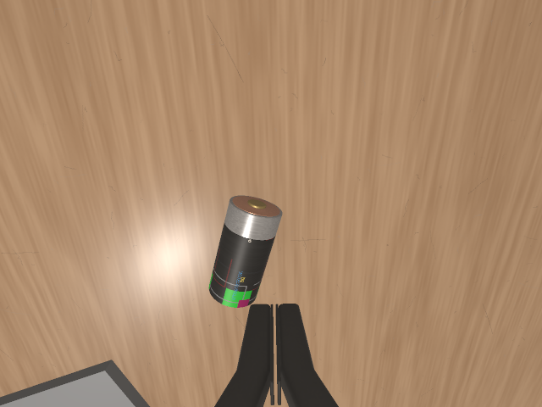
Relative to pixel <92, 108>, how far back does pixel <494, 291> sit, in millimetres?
43
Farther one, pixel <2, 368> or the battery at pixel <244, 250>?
pixel <2, 368>
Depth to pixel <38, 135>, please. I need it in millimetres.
117
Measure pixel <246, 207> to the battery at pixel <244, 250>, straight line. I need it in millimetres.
19
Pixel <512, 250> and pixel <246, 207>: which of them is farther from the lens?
pixel <512, 250>
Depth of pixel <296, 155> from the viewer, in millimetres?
125
